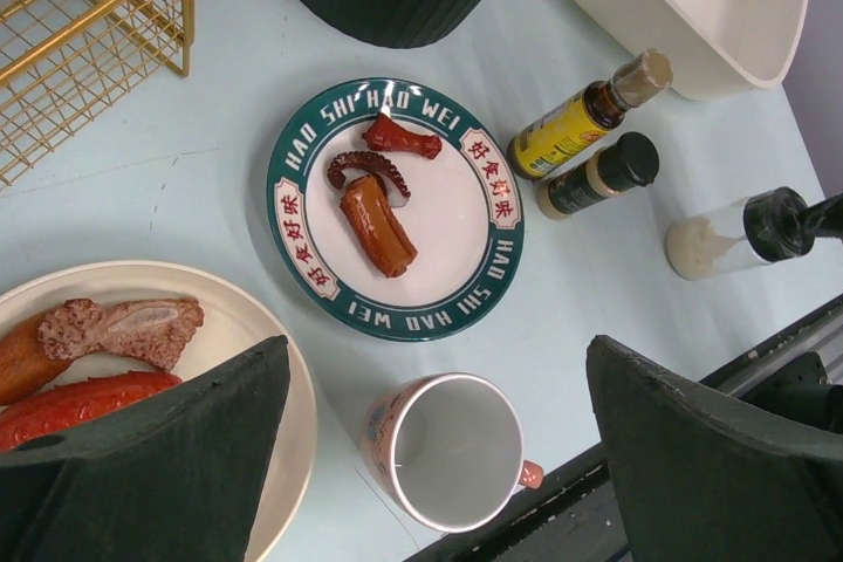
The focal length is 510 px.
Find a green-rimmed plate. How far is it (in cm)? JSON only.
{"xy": [461, 213], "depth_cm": 40.7}
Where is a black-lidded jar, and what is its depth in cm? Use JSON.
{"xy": [619, 169], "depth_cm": 36.6}
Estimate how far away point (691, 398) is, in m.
0.093
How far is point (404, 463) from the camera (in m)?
0.351
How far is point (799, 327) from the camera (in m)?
0.593
